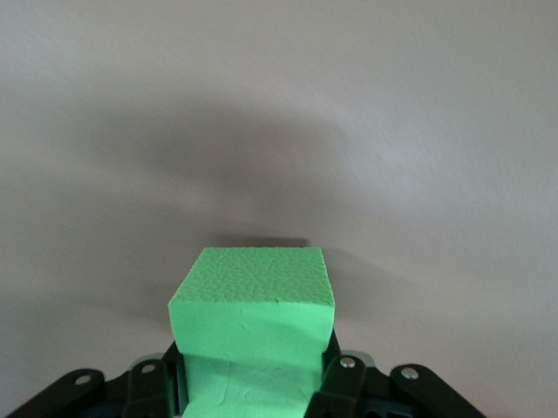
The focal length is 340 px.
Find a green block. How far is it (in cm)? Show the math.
Position in the image: (253, 309)
Opposite edges: (173, 332), (330, 332)
Size in pixels = 330 − 173 = 157 px
Physical size ≈ 5.5 cm
Distance from the camera = focal length × physical size ÷ size in pixels = 340 × 5.5 ÷ 157 = 11.9 cm
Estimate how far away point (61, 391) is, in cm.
10.0
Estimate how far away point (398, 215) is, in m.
0.179
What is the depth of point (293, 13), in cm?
16.2
